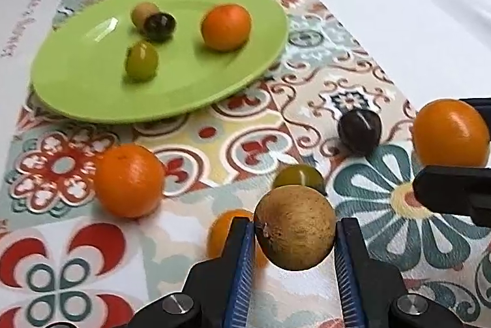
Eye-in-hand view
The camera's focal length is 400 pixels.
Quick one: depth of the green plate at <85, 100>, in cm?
Around 25.6 cm.

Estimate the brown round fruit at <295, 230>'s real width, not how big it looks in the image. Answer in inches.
The brown round fruit at <295, 230>: about 0.9 in.

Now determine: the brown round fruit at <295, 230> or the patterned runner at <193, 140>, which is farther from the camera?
The patterned runner is deeper.

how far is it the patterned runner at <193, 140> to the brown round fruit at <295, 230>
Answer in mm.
Close to 153 mm.

